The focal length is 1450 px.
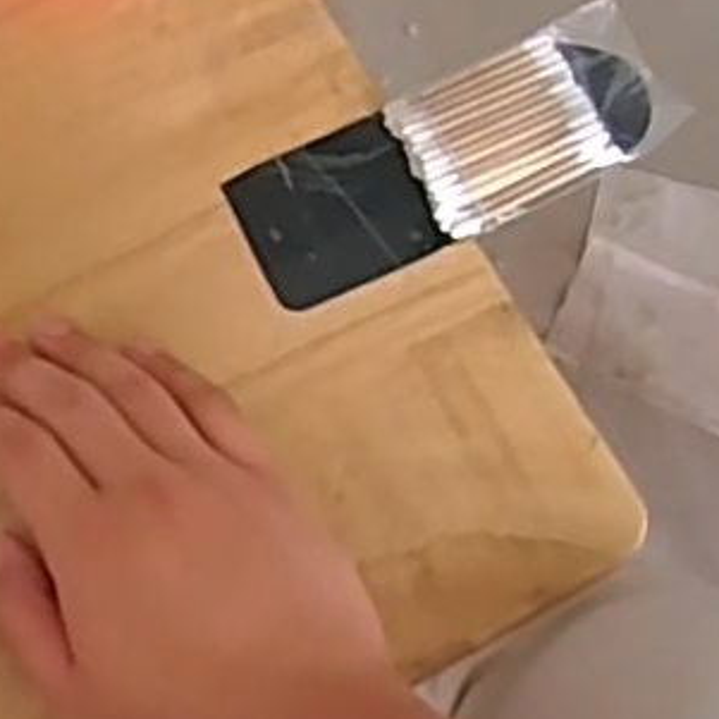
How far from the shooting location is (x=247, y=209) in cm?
52.9

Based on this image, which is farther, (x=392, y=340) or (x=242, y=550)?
(x=392, y=340)

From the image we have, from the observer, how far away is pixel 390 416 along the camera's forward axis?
1.669 feet

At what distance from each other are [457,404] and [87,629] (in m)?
0.15

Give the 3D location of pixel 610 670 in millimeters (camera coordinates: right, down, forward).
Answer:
(80, 98, 476)

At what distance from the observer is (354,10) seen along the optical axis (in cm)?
108.8

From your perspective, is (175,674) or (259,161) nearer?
(175,674)

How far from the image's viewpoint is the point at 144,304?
0.52 metres

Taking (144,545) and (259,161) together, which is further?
(259,161)

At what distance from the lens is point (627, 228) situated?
1.05 m

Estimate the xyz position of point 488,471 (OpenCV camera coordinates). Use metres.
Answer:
(0.044, 0.038, 0.504)

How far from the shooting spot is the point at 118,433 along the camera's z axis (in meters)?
0.46

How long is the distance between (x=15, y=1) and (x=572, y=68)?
8.53 inches

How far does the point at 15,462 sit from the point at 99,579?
0.05 m

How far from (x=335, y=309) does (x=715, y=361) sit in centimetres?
57.3

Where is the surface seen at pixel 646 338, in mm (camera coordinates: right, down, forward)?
(204, -16, 1037)

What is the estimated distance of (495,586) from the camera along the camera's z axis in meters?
0.49

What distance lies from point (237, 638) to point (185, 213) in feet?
0.55

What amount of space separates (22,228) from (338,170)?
0.387 ft

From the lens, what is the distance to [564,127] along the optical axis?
1.747ft

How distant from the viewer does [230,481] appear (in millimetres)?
461
